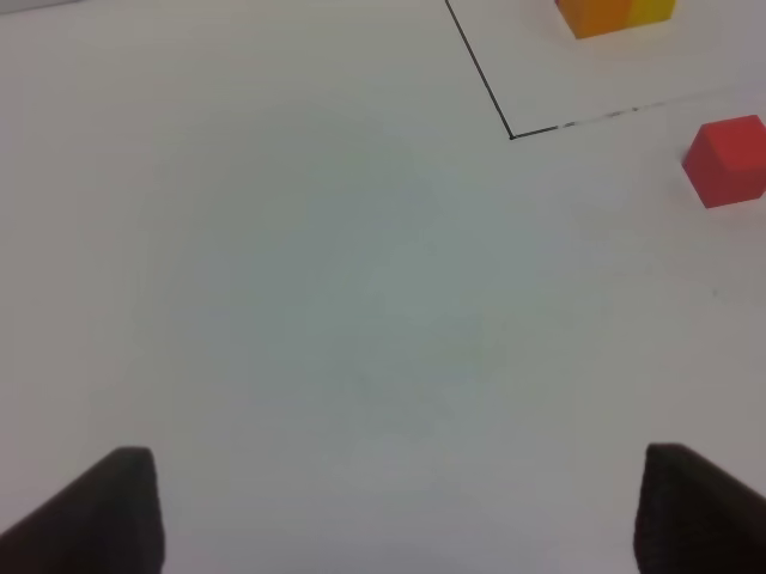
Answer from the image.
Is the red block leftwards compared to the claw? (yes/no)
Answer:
No
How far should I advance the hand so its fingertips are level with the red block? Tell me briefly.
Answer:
0.343 m or so.
